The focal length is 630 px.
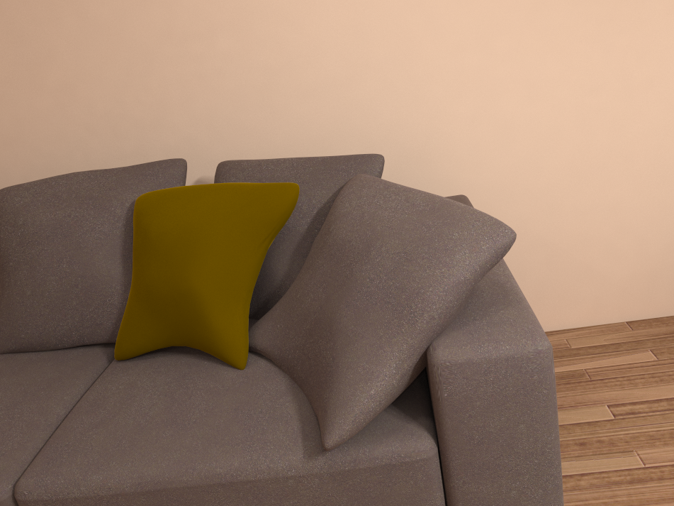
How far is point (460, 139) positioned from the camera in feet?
8.50

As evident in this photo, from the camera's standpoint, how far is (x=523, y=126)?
2.56 meters

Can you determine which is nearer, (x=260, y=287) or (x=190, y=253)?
(x=190, y=253)

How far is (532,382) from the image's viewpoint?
1.32 metres

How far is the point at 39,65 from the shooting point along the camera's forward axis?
101 inches

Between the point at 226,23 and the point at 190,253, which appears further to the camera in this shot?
the point at 226,23

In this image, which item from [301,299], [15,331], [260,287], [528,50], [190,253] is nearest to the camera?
[301,299]

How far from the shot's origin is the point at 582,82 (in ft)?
8.18

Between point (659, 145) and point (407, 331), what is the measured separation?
1770mm

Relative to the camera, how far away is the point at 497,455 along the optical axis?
1382 millimetres

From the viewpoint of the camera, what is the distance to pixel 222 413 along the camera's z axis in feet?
5.24

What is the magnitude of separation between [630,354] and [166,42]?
2263mm

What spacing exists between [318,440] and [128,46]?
6.06 feet

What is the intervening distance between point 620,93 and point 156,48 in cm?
186

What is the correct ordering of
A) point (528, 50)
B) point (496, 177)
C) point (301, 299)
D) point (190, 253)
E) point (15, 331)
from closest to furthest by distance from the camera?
point (301, 299) < point (190, 253) < point (15, 331) < point (528, 50) < point (496, 177)

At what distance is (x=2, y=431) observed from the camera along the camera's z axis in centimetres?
171

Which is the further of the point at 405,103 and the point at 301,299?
the point at 405,103

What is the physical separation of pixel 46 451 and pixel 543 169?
6.81ft

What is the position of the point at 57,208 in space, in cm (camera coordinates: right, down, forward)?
(-97, -15, 216)

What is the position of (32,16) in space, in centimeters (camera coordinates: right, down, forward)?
(-122, -95, 251)

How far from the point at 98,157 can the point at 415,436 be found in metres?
1.94

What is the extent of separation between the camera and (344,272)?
60.9 inches

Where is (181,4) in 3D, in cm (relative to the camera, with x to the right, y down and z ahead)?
(-61, -98, 247)
